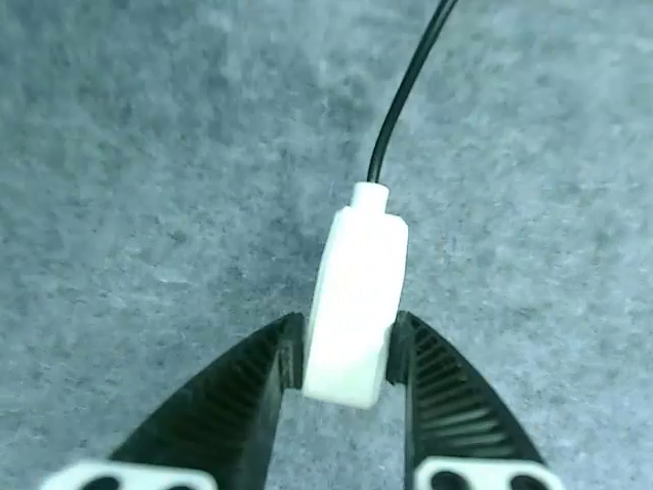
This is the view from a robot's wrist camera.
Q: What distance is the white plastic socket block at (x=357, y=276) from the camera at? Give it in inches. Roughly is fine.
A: About 5 inches.
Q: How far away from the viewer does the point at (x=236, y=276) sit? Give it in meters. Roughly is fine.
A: About 0.17 meters.
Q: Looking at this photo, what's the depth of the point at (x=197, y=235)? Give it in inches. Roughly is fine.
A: About 6 inches.
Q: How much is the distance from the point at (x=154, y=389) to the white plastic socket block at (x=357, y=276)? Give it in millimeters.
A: About 112 millimeters.
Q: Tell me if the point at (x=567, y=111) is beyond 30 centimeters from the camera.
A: No.
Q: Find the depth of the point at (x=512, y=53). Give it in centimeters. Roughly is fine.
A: About 14 centimeters.
